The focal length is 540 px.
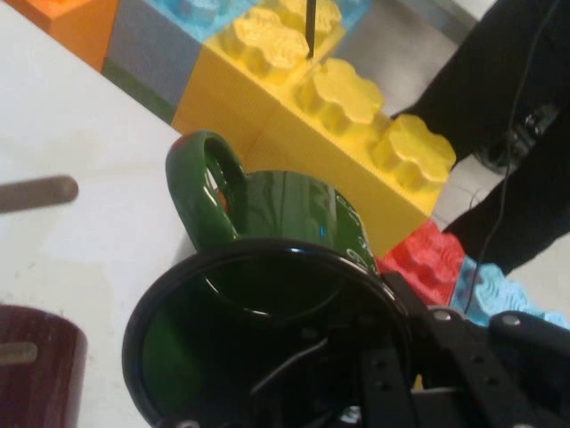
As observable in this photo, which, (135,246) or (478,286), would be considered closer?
(135,246)

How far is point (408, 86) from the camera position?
6.887 ft

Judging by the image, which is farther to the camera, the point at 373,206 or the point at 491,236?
the point at 491,236

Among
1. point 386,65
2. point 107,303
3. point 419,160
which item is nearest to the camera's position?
point 107,303

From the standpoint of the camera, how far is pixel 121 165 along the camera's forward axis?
54.8 centimetres

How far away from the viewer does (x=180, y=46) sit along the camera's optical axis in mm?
884

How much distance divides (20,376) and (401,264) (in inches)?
31.03

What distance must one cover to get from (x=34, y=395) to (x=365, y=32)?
2105 millimetres

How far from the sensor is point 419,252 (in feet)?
3.291

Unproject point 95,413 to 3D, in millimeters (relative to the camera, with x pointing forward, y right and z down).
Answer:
(413, -144, 152)

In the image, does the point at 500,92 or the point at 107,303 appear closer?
the point at 107,303

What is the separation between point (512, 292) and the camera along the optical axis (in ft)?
3.599

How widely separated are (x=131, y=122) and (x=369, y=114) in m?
0.424

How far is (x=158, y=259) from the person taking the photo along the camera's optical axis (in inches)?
20.02

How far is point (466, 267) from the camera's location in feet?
3.513

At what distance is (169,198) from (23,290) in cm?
16.4

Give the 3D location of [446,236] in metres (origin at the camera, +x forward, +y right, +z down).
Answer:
(1.059, 0.315, 0.046)

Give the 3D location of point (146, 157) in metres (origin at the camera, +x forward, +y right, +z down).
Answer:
(0.567, -0.146, -0.059)

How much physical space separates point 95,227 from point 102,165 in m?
0.073

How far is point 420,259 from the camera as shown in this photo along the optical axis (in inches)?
39.28

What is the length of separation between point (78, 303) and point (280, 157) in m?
0.540

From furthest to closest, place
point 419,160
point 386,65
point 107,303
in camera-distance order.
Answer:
point 386,65 → point 419,160 → point 107,303

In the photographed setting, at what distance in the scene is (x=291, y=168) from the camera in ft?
3.093
